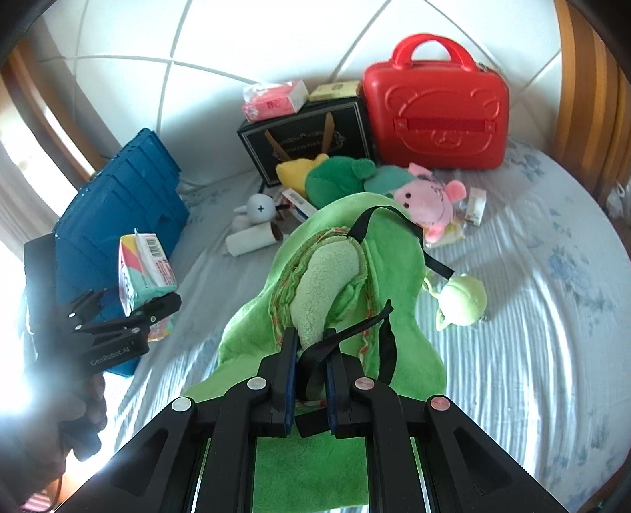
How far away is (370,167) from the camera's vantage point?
38.9cm

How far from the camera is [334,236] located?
0.148m

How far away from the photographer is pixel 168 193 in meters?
0.526

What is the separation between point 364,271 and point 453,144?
1.399 feet

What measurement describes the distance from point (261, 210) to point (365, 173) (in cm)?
19.8

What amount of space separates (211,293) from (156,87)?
1.985 feet

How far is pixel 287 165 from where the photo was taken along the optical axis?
457mm

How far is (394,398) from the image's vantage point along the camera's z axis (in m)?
0.066

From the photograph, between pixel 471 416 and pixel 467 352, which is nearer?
pixel 471 416

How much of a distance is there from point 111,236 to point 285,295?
0.447 metres

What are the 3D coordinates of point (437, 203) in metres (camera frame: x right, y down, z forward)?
(0.169, -0.075, 0.305)

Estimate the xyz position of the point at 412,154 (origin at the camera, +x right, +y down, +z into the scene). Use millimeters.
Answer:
(198, -210, 441)

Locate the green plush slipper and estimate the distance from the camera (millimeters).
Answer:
(327, 278), 124 millimeters

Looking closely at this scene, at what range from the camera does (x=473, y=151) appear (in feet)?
1.274

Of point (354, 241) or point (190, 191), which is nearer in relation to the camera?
point (354, 241)

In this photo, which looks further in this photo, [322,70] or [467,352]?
[322,70]

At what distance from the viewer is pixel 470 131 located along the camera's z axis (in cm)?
35.8

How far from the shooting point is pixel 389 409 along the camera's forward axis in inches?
2.40

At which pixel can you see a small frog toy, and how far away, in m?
(461, 300), 0.268 m
